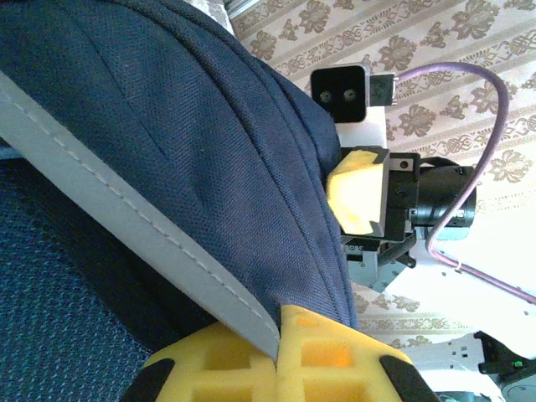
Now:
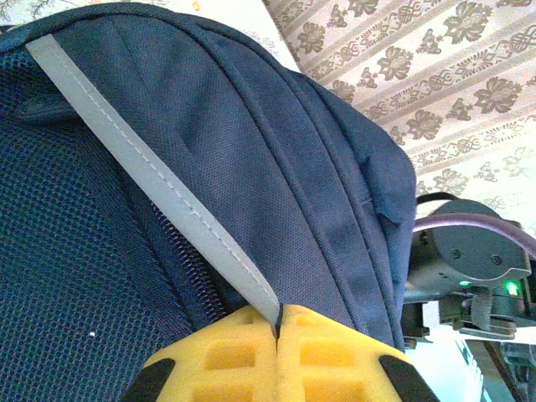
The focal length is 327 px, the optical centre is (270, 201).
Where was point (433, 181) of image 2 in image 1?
hidden
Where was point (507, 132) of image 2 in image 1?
hidden
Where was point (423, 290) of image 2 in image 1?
hidden
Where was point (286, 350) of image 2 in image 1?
on the gripper
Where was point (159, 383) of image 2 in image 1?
on the gripper
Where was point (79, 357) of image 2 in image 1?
out of view
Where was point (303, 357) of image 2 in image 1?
on the gripper
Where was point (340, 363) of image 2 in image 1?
on the gripper
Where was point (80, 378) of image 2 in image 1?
out of view
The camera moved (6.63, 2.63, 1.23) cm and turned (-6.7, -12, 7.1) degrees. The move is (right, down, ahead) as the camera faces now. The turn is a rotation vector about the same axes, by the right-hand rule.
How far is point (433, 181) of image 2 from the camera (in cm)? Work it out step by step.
Match in image 1: hidden, so can't triangulate
Depth ≈ 72.9 cm
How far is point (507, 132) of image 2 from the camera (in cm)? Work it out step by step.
Match in image 1: hidden, so can't triangulate
Depth ≈ 60.6 cm
